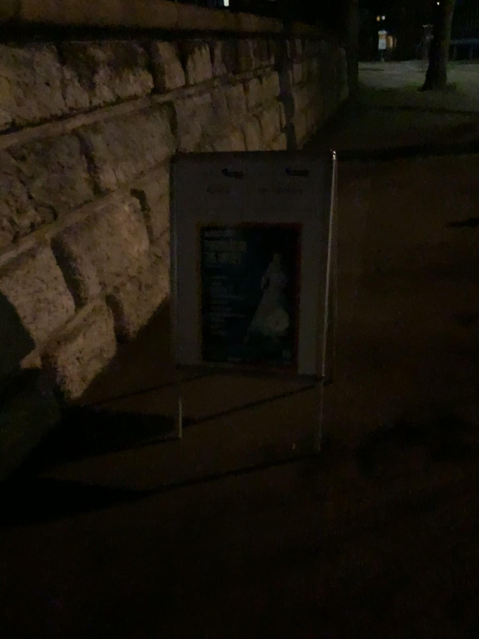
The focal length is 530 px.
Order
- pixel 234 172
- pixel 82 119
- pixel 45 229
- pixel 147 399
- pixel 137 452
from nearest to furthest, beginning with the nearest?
1. pixel 234 172
2. pixel 137 452
3. pixel 45 229
4. pixel 147 399
5. pixel 82 119

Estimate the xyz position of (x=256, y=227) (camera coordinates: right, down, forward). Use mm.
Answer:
(72, -332, 2080)

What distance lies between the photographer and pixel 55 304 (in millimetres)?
2516

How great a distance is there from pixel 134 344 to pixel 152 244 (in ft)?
2.66

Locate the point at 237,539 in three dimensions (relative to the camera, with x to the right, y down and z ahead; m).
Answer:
(0.00, 0.76, 1.80)

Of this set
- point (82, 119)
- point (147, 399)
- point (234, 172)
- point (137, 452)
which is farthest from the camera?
point (82, 119)

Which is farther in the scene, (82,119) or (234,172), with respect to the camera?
(82,119)

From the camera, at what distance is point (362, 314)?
11.2ft

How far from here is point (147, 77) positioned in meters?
3.54

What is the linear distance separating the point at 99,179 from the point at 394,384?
1.92 metres

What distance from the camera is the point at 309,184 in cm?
200

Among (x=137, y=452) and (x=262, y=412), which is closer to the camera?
(x=137, y=452)

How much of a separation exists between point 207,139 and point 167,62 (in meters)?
1.03

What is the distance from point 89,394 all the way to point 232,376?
73 centimetres

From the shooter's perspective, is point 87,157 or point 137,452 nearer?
point 137,452

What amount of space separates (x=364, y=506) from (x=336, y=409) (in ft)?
2.01

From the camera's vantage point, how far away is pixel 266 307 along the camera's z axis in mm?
2131

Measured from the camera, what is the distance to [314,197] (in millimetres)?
2004

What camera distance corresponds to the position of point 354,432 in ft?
7.57

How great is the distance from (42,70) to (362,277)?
2579 millimetres

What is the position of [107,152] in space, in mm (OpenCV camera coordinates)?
(-752, -919, 3066)

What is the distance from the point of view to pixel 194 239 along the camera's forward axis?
2.15m

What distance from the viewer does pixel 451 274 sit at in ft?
13.0
